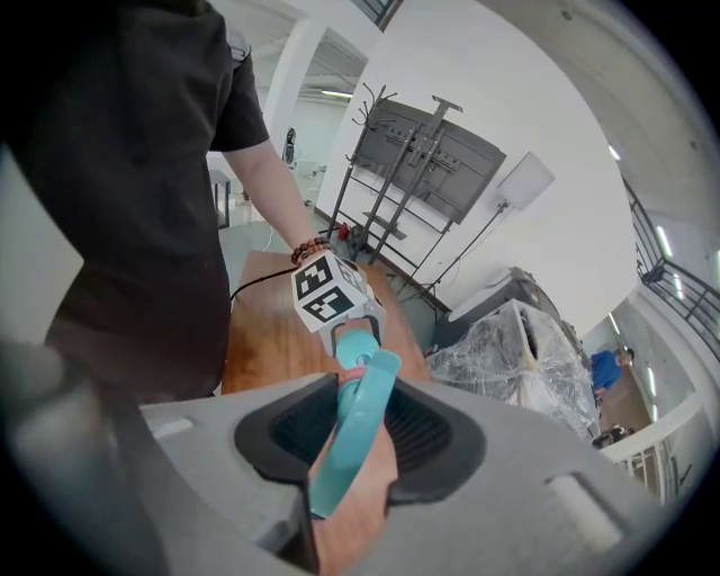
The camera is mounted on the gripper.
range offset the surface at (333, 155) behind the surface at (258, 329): 1.37 meters
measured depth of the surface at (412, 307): 1.79 meters
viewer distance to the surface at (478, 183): 1.02 meters
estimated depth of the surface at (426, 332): 1.64 meters
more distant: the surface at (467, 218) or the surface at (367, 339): the surface at (467, 218)
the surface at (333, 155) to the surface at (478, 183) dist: 1.68 meters
